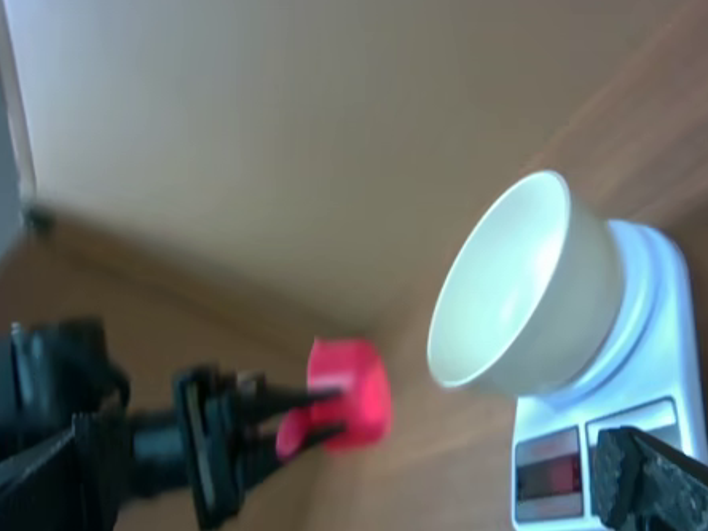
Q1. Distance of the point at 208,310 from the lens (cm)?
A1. 109.3

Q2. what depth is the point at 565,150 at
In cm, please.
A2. 59.8

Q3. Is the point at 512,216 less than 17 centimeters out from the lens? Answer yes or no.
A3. No

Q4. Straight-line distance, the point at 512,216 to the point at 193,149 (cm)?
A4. 60.9

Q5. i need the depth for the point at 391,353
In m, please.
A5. 0.910

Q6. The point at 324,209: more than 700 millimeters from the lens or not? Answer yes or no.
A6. Yes

